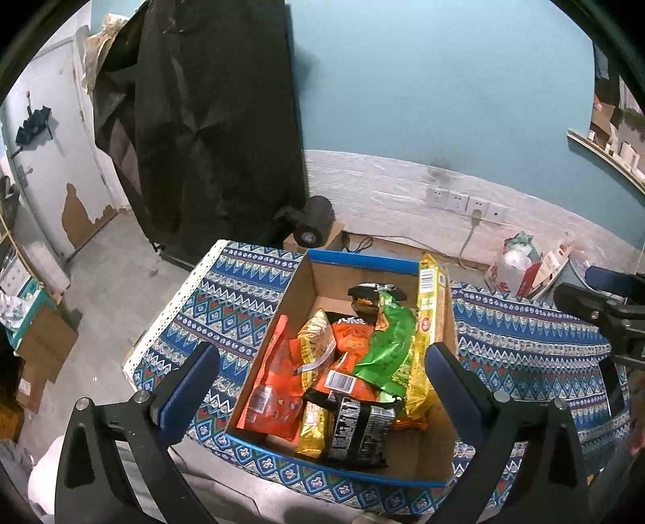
**Question:** What is the distance between the camera and the point at (265,277) (cm)? Answer in JSON.
**Answer:** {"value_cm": 50.9}

**Question:** What is the distance between the camera and the point at (180,272) (cm)? Answer in JSON.
**Answer:** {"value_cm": 108.9}

**Question:** What is the distance between the camera and the point at (320,468) (cm)? Answer in JSON.
**Answer:** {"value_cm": 17.6}

**Question:** What is the distance between the camera and the point at (177,109) (cm)? Answer in JSON.
**Answer:** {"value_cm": 41.9}

**Question:** What is the distance between the camera and the point at (251,433) (cm)? Answer in JSON.
**Answer:** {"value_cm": 24.3}

